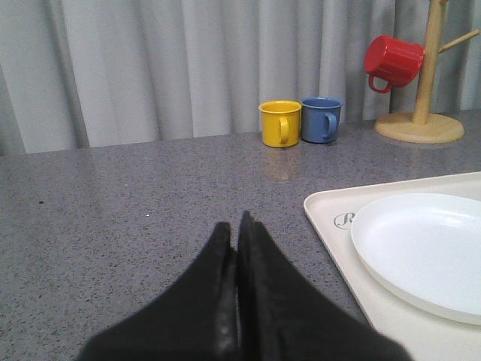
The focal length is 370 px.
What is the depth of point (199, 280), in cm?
8.1
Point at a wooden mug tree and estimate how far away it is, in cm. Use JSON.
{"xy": [422, 98], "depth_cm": 67.2}
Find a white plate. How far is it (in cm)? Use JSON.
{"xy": [428, 252], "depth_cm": 37.3}
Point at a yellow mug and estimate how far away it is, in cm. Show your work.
Position in the image: (279, 124)
Endpoints: (262, 124), (300, 124)
Size in the image = 300 - 262 = 38 px
Real size ≈ 6.6 cm
Distance from the camera = focal length × real size / size in the image = 370 × 6.6 / 38 = 64.3 cm
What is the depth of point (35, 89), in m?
0.65
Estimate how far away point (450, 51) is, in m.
0.75
